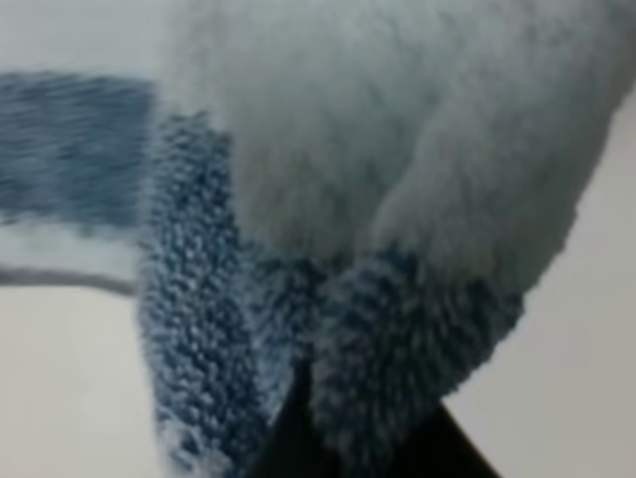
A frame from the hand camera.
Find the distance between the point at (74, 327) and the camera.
~10.8 inches
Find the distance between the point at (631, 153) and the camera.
~9.2 inches
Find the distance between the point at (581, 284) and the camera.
~9.8 inches
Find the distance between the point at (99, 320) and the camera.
~10.7 inches
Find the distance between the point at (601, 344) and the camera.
~10.0 inches
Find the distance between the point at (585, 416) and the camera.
~10.3 inches
